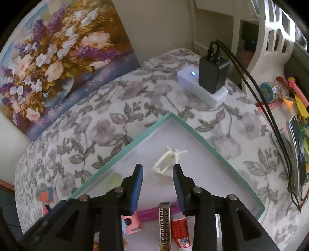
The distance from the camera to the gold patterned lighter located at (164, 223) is 12.4 centimetres.
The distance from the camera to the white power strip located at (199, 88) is 21.0 centimetres.
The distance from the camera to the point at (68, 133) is 27.5 centimetres.
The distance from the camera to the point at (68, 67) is 23.2 centimetres.
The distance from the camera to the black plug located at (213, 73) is 15.8 centimetres.
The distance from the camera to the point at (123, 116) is 25.1 centimetres.
